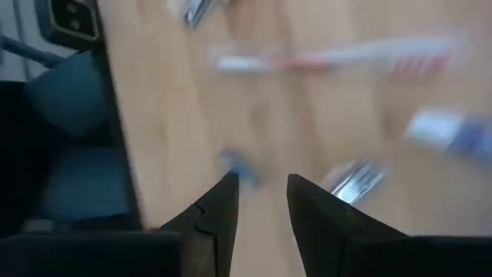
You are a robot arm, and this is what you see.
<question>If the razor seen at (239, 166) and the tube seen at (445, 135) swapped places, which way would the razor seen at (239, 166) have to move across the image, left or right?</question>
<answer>right</answer>
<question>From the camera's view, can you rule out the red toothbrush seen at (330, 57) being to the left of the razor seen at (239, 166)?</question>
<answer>yes</answer>
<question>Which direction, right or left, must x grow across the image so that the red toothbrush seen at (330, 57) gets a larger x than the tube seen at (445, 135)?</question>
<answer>left</answer>
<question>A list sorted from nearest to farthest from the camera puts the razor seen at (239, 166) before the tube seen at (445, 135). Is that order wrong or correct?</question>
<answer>wrong</answer>
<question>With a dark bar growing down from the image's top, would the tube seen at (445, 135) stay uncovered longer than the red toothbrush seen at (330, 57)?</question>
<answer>yes</answer>
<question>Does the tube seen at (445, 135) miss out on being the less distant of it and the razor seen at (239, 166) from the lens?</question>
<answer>no</answer>
